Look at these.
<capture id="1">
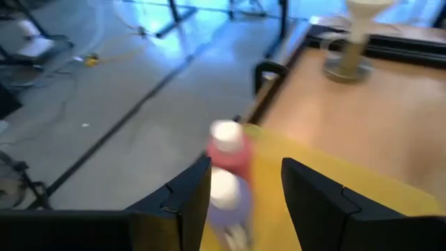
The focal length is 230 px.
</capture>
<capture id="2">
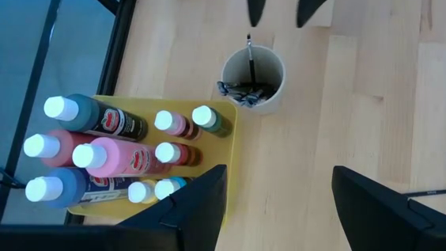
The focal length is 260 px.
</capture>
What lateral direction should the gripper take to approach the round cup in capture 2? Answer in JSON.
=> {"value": "left"}
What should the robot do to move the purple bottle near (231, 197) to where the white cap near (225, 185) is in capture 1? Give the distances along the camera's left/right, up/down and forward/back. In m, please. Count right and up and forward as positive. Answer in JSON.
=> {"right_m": -0.005, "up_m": 0.010, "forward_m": -0.001}
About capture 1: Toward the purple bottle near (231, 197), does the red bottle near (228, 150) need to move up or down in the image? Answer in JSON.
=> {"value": "down"}
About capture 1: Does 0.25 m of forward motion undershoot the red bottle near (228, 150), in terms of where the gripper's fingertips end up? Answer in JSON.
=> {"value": false}
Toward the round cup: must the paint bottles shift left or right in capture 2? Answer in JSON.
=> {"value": "right"}
